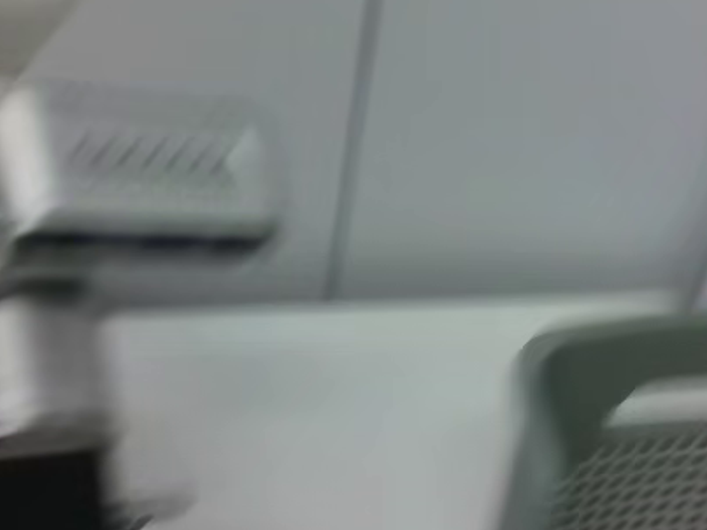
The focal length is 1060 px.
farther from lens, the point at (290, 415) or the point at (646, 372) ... point at (290, 415)
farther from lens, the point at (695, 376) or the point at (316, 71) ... point at (316, 71)
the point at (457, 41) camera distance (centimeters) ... 61.0
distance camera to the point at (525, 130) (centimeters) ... 65.6
